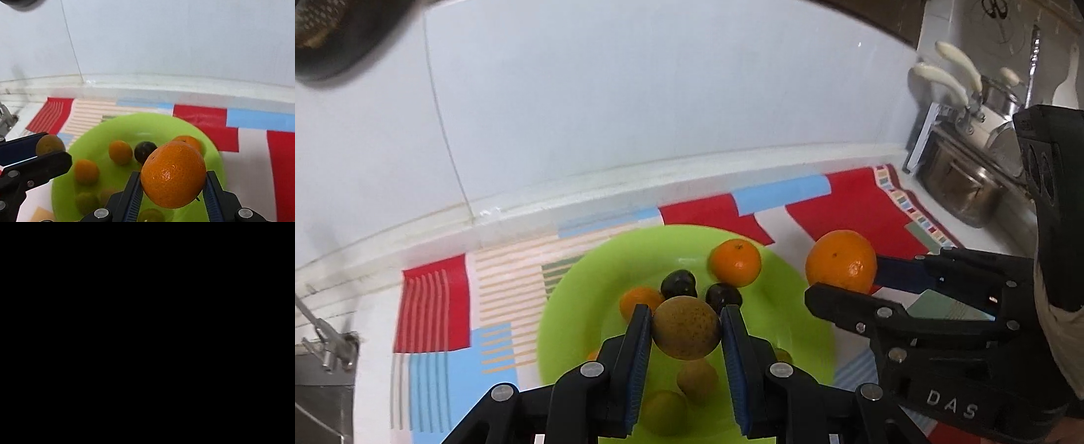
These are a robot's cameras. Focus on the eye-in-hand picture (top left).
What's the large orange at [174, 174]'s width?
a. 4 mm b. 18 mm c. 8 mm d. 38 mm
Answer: d.
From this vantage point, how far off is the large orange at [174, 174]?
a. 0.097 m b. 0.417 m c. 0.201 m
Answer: a.
